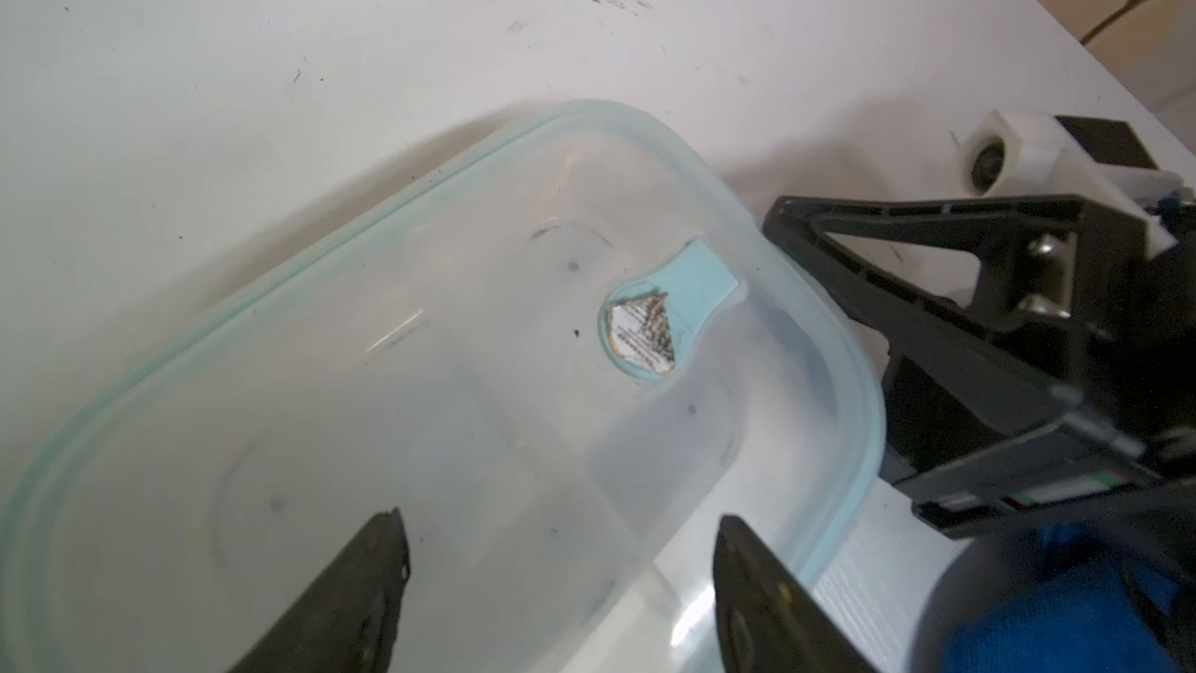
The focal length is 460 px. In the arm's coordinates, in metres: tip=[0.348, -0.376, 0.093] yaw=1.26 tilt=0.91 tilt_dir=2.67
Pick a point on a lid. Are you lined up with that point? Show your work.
Lid: at (549, 360)
Going straight down, the gripper lands at: (517, 523)
Gap right in the picture ≈ 0.011 m
Gap up in the picture ≈ 0.055 m
Picture right, in the arm's axes = (cos(yaw), sin(yaw)) = (cos(1.26), sin(1.26)) = (0.306, 0.952)
Picture up, in the arm's axes = (-sin(yaw), cos(yaw)) = (-0.952, 0.306)
Move = gap right × picture right + gap up × picture up = 0.011 × (0.306, 0.952) + 0.055 × (-0.952, 0.306) = (-0.049, 0.027) m
Goal = tip + move = (0.348, -0.376) + (-0.049, 0.027) = (0.299, -0.349) m
Length of the move = √((-0.049)² + 0.027²) = 0.056 m
Lined up (within 0.02 m)? 0.056 ≥ 0.02, so no
